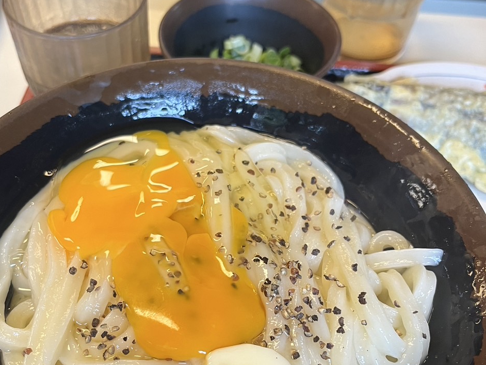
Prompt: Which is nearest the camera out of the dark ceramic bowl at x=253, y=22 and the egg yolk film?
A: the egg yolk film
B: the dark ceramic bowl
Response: A

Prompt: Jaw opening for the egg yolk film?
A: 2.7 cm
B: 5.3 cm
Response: B

